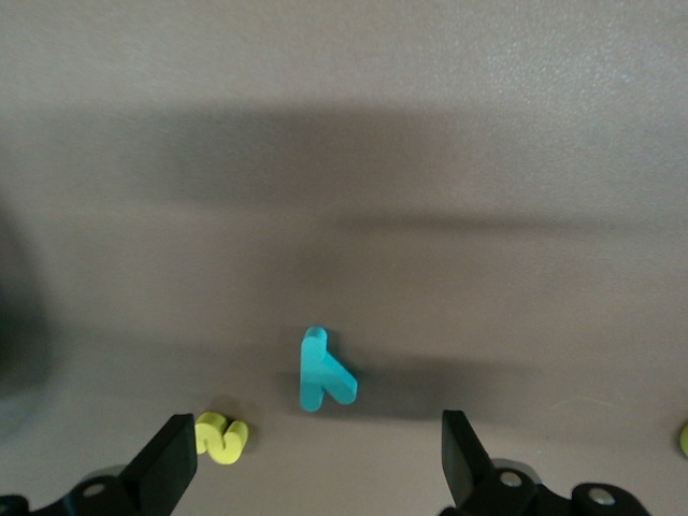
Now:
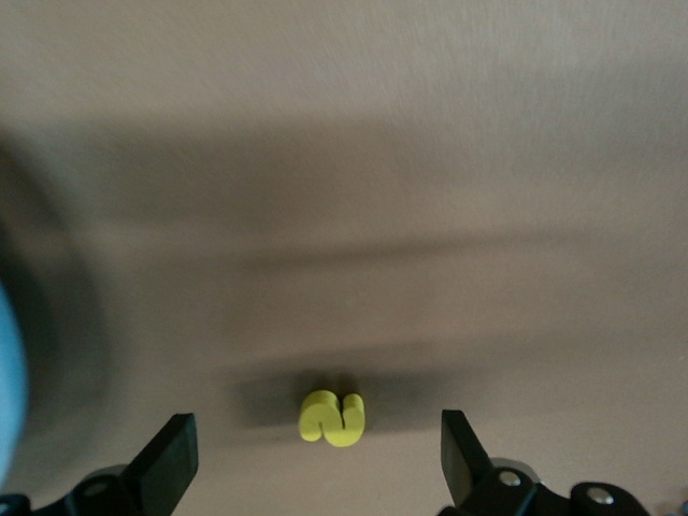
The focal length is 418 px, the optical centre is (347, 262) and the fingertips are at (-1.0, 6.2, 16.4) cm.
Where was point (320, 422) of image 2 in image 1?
[205, 439]
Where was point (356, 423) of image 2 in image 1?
[236, 446]
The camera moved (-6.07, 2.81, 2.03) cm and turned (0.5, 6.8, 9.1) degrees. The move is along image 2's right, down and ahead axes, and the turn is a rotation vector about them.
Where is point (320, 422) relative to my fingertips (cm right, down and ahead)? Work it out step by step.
Match in image 1: (205, 439)
Lens distortion: small
With the camera's turn undone = (205, 439) rotated by (-0.5, -6.8, -9.1) degrees = (179, 477)
Disparity in x = 179 − 320 = -141 px
Pixels from centre = 179 − 347 = -168 px
Depth = (focal length × move right − pixels from centre × move ahead) / disparity = (418 × (-6.07) − (-168) × 2.03) / (-141) = (-2537.26 − (-341.04)) / (-141) = -2196.22 / (-141) = 15.6 cm
Right of the camera = (x − centre x) × depth / focal length = (320 − 347) × 15.6 / 418 = -1.0 cm
Down from the camera = (y − centre y) × depth / focal length = (422 − 262) × 15.6 / 418 = 6.0 cm
Offset = (right, down, depth) − fingertips = (-1.0, 6.0, 15.6) − (-1.0, 6.2, 16.4) = (0.0, -0.2, -0.8) cm
Between the fingers? yes
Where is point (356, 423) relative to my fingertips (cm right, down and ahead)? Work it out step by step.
Match in image 1: (236, 446)
Lens distortion: small
With the camera's turn undone = (236, 446) rotated by (-0.5, -6.8, -9.1) degrees = (213, 477)
Disparity in x = 213 − 356 = -143 px
Pixels from centre = 213 − 347 = -134 px
Depth = (focal length × move right − pixels from centre × move ahead) / disparity = (418 × (-6.07) − (-134) × 2.03) / (-143) = (-2537.26 − (-272.02)) / (-143) = -2265.24 / (-143) = 15.8 cm
Right of the camera = (x − centre x) × depth / focal length = (356 − 347) × 15.8 / 418 = 0.3 cm
Down from the camera = (y − centre y) × depth / focal length = (423 − 262) × 15.8 / 418 = 6.1 cm
Offset = (right, down, depth) − fingertips = (0.3, 6.1, 15.8) − (-1.0, 6.2, 16.4) = (1.3, -0.1, -0.6) cm
Between the fingers? yes
